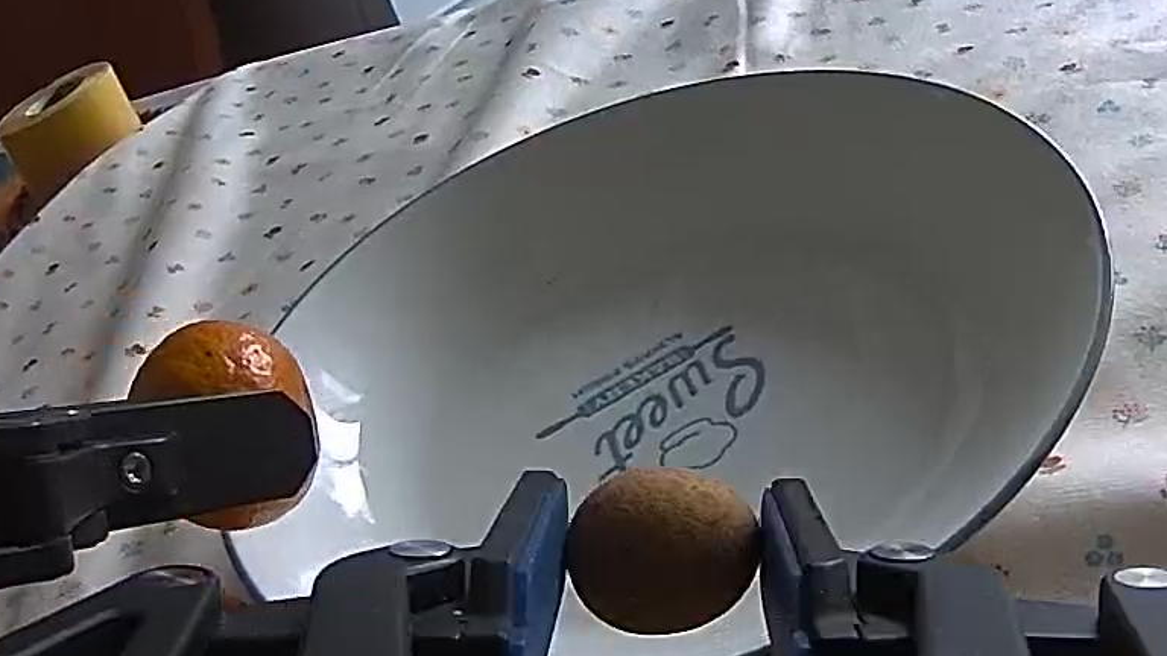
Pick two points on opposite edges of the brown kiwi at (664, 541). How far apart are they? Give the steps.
Actual span ≈ 2.0 cm
Opposite edges: (664, 468), (664, 635)
Apparent span = 635 − 468 = 167 px
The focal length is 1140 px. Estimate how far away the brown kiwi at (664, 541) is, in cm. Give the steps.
Depth = focal length × actual span / apparent span = 1140 × 2.0 / 167 = 13.7 cm
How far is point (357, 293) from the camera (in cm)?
30.2
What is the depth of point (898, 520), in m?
0.202
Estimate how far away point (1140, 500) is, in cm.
20.0
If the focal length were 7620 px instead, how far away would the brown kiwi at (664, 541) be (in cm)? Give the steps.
Depth = focal length × actual span / apparent span = 7620 × 2.0 / 167 = 91.3 cm
